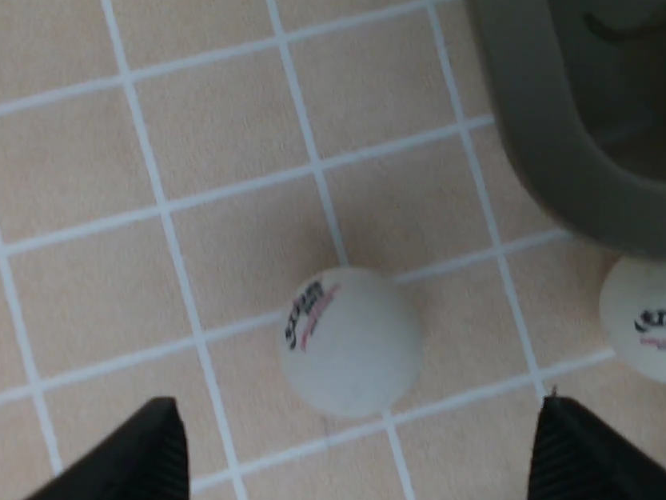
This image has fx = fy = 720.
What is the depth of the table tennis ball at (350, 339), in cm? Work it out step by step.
Physical span ~ 3.9 cm
Endpoints: (350, 268), (350, 417)
Span in the image = 417 - 268 = 149 px
Depth = focal length * physical span / span in the image = 720 * 3.9 / 149 = 18.8 cm
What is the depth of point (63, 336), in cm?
21.1
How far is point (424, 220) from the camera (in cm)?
22.4
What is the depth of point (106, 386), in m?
0.212
